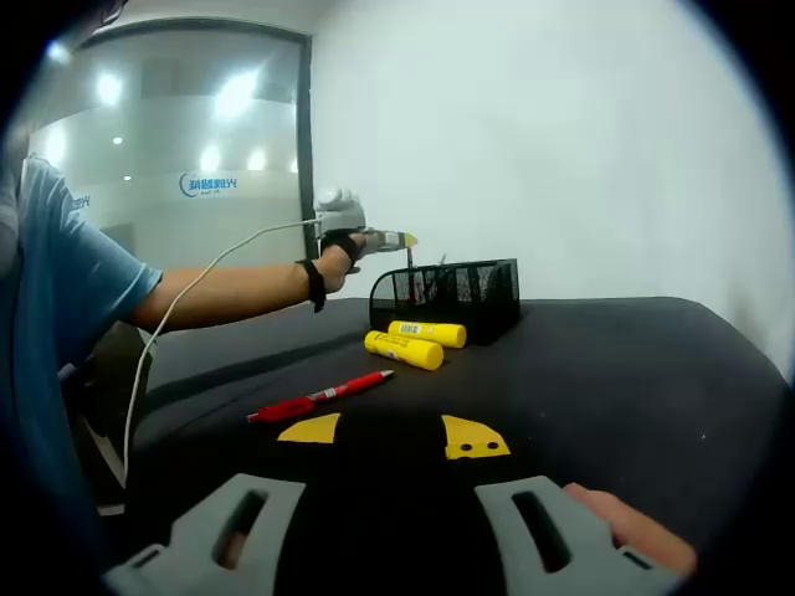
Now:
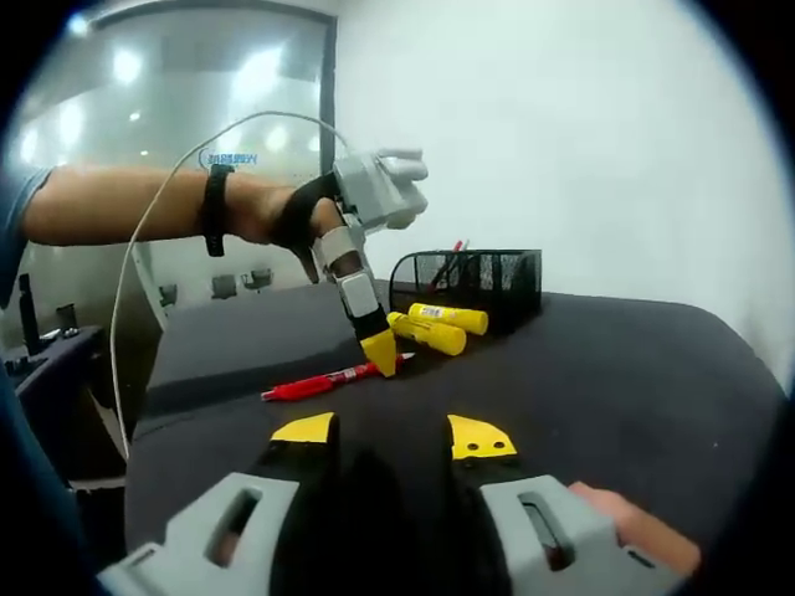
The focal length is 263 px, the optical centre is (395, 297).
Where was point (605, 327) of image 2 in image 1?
[586, 329]
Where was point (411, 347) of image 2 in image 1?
[390, 364]
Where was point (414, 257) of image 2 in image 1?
[392, 275]
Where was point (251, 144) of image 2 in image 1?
[231, 169]
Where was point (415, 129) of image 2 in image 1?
[390, 147]
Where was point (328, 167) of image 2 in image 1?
[307, 188]
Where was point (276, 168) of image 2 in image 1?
[256, 190]
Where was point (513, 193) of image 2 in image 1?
[488, 204]
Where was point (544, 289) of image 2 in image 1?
[522, 297]
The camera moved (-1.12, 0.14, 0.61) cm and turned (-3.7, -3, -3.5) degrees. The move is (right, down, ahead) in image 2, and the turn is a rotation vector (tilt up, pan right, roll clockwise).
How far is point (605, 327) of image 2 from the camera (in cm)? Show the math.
In image 1: (586, 329)
Lens distortion: too large to triangulate
Depth by eye ≈ 27.0 cm
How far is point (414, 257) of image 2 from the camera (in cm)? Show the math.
In image 1: (392, 275)
Lens distortion: small
With the camera's turn undone = (392, 275) rotated by (3.7, 3, 3.5) degrees = (408, 258)
Disparity in x = 408 − 414 = -6 px, too small to triangulate
Depth by eye ≈ 47.6 cm
